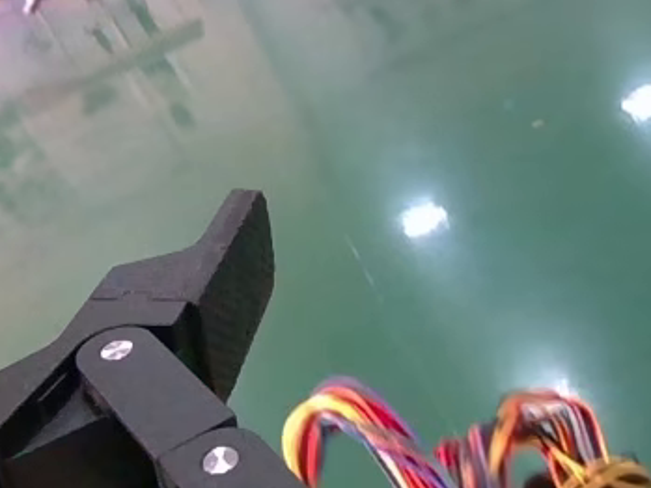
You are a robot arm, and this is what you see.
[INFO] camera-to-spot at pixel (489, 222) distance: 2.18 m
[INFO] the spot at pixel (398, 308) / the spot at pixel (489, 222) distance: 0.35 m
[INFO] camera-to-spot at pixel (480, 54) distance: 2.94 m
[INFO] the spot at pixel (592, 116) compared to the spot at pixel (340, 23), nearer: the spot at pixel (592, 116)
[INFO] the spot at pixel (338, 122) z-depth: 2.98 m
